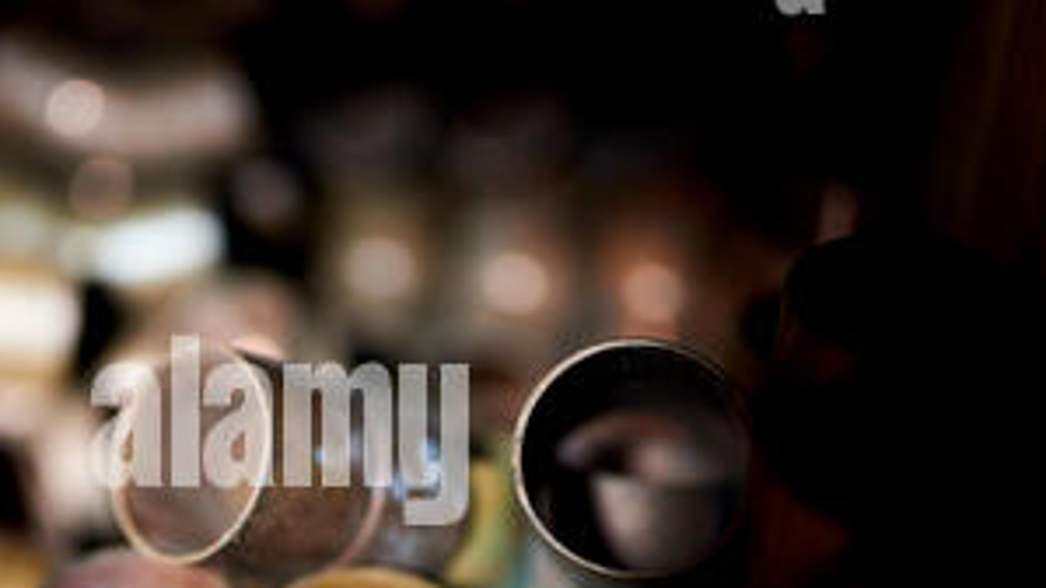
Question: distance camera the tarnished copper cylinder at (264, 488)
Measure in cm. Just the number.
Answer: 22.1

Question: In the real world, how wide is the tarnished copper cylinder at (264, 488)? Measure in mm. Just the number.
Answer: 24

